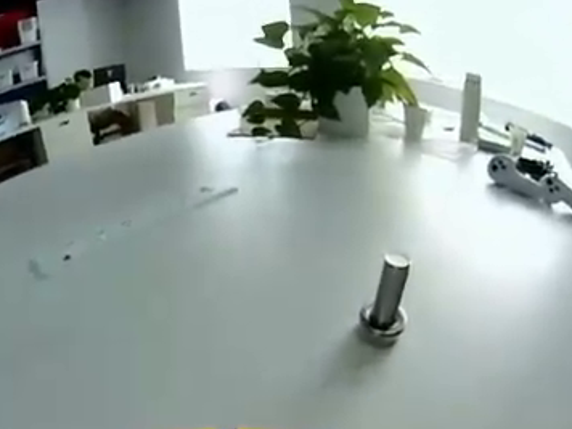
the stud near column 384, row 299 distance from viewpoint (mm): 232
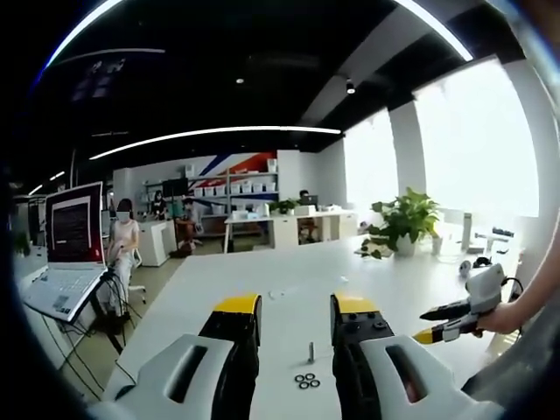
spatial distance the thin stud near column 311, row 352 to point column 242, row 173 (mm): 4622
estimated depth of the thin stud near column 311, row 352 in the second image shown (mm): 299
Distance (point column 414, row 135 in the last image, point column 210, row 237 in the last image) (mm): 4953
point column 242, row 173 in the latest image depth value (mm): 4541
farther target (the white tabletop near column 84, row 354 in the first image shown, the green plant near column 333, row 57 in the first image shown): green plant
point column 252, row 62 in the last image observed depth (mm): 2018
